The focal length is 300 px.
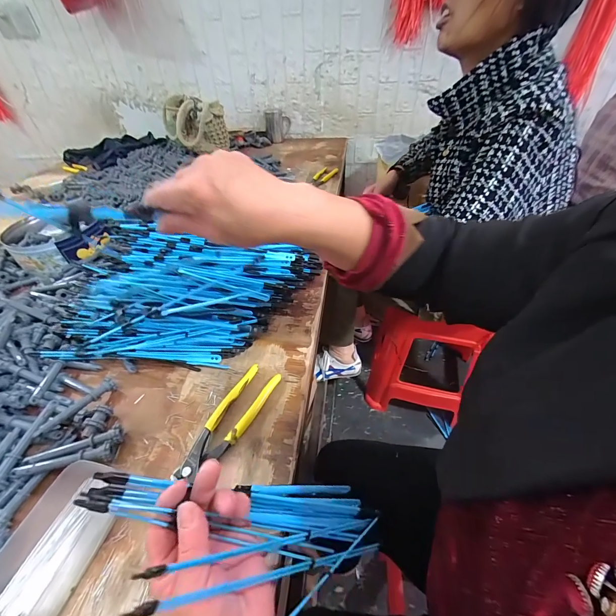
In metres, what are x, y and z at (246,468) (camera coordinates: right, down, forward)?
(-0.068, 0.178, 0.329)

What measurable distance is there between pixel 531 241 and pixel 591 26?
1.369 meters

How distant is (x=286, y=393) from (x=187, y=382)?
14.3 cm

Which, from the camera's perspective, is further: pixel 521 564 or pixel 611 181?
pixel 611 181

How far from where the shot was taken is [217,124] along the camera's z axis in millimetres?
1193

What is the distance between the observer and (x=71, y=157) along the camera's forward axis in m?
1.387

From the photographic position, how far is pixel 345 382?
1.340 meters

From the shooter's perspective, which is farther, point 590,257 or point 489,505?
point 489,505

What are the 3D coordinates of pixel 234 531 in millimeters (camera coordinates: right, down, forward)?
(-60, 181, 241)

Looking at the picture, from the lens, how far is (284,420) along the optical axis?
0.369 meters

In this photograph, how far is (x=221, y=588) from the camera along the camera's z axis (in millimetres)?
193

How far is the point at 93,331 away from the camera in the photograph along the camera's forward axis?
0.451m

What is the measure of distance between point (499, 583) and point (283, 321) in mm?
384

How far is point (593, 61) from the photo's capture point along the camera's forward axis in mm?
1049

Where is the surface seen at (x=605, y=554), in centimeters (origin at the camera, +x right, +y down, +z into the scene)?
(13.4, 11.1, 13.3)

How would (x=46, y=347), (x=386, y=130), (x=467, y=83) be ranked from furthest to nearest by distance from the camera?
(x=386, y=130) → (x=467, y=83) → (x=46, y=347)

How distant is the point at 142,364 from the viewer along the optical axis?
1.460 feet

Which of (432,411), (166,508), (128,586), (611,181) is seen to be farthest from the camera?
(432,411)

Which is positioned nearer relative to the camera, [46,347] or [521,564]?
[521,564]

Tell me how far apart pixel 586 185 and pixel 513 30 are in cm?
66.8

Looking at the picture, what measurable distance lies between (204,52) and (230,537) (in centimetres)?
192.4

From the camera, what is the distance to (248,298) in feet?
1.412

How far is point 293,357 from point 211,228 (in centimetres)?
25.9
